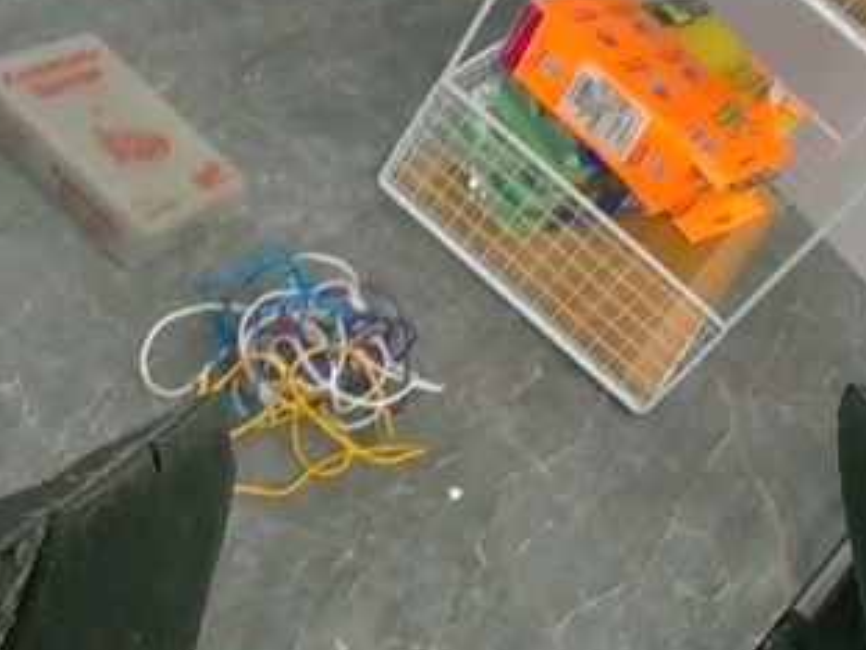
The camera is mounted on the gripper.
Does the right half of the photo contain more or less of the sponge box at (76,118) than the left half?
less
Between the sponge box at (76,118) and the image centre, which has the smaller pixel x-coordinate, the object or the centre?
the object
